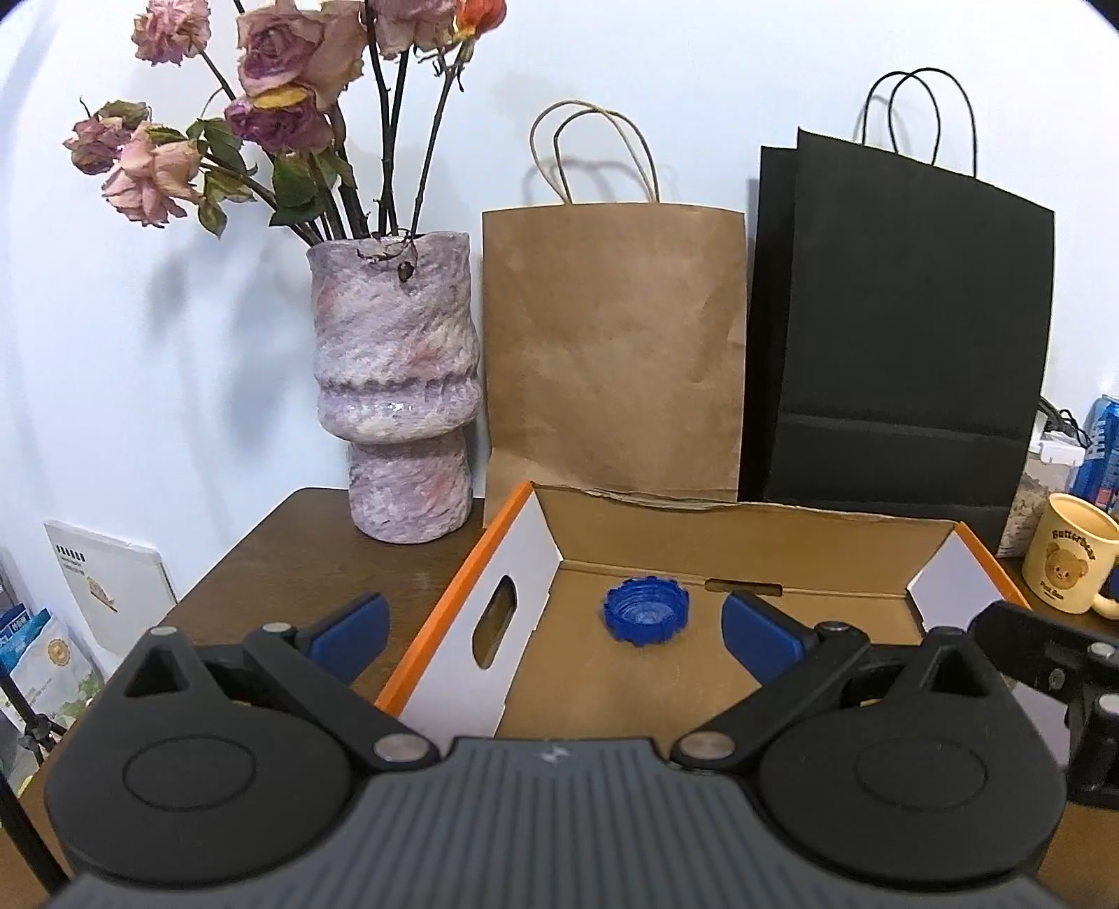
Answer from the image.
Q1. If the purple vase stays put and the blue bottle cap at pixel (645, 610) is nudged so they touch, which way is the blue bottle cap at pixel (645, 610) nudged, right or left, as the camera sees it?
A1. left

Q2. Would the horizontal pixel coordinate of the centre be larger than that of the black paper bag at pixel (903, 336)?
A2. no

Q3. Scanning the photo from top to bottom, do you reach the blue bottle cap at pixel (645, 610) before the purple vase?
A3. no

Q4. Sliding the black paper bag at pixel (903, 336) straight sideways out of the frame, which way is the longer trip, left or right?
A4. left

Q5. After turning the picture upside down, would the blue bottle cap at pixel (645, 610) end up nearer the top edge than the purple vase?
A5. yes

